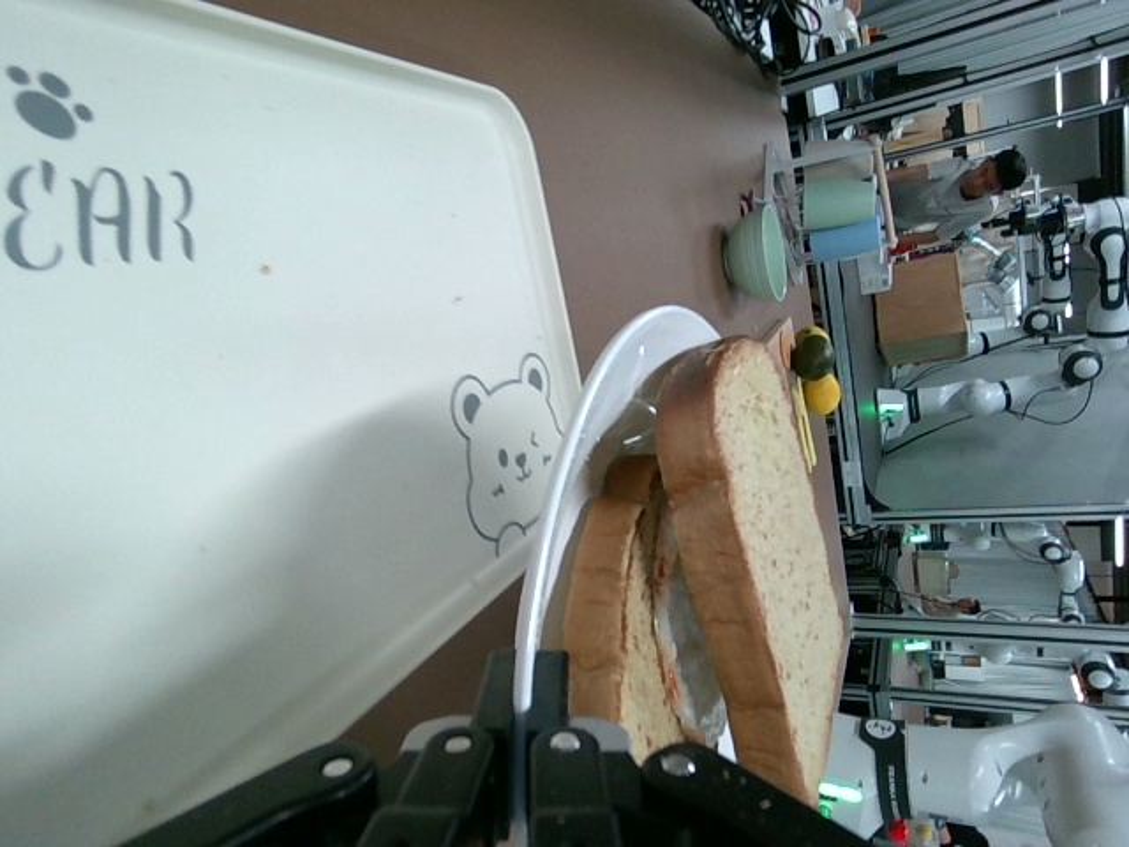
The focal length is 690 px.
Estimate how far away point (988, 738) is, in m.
0.833
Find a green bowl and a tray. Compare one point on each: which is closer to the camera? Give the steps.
Green bowl: pixel (754, 247), depth ≈ 80.3 cm
Tray: pixel (284, 322), depth ≈ 26.1 cm
Compare the depths: 26.1 < 80.3
Closer to the camera: tray
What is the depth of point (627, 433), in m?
0.208
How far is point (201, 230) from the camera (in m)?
0.235
